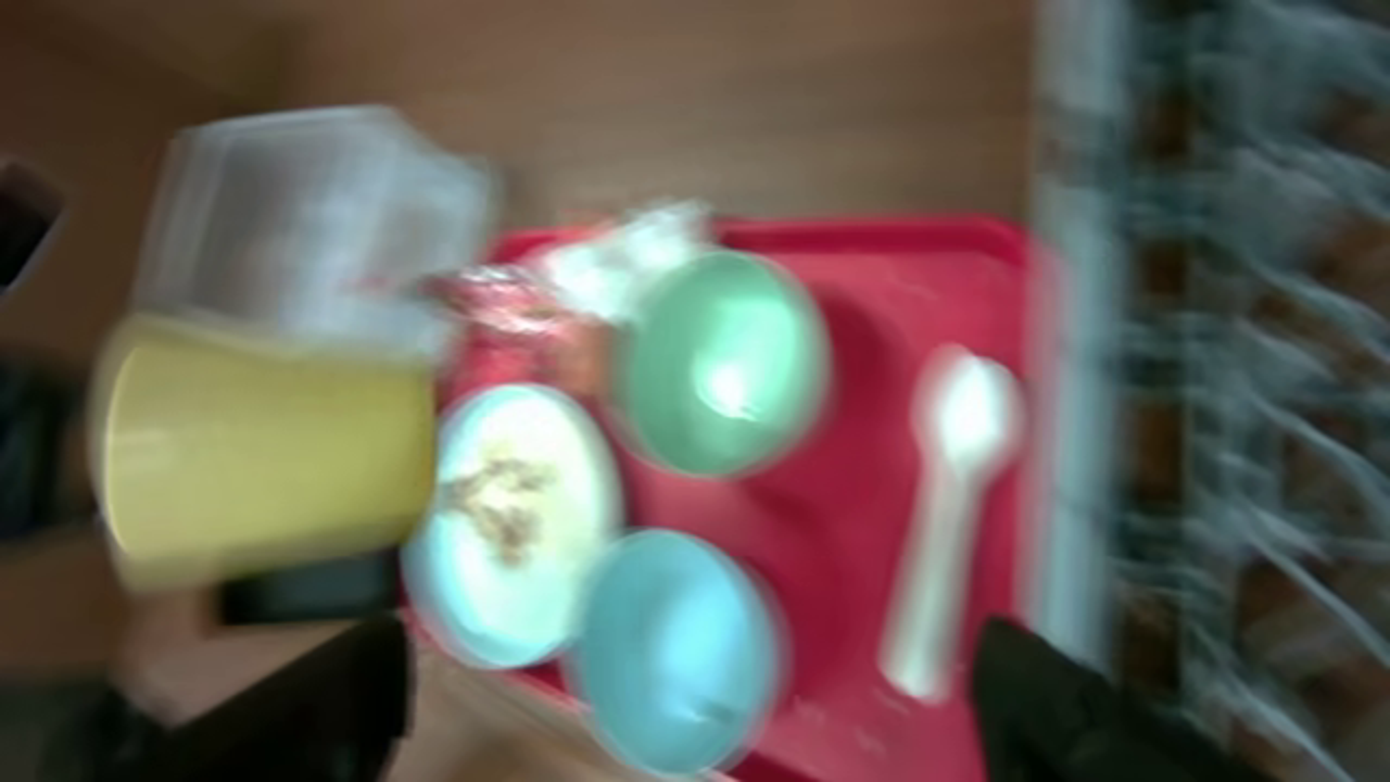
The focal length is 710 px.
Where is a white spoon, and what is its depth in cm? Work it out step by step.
Pixel: (967, 405)
Edge pixels: (929, 700), (974, 355)
Size in pixels = sqrt((974 - 929)^2 + (700 - 355)^2) = 348 px
Physical size: about 15.9 cm
Depth = focal length * physical size / size in pixels = 710 * 15.9 / 348 = 32.4 cm
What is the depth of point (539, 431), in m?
0.47
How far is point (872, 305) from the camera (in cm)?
37.0
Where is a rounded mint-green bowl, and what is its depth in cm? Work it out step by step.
Pixel: (722, 357)
Edge pixels: (673, 270), (769, 461)
Size in pixels = sqrt((769 - 673)^2 + (461 - 270)^2) = 214 px
Physical size: about 11.6 cm
Depth = focal length * physical size / size in pixels = 710 * 11.6 / 214 = 38.5 cm
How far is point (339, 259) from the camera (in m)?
0.68
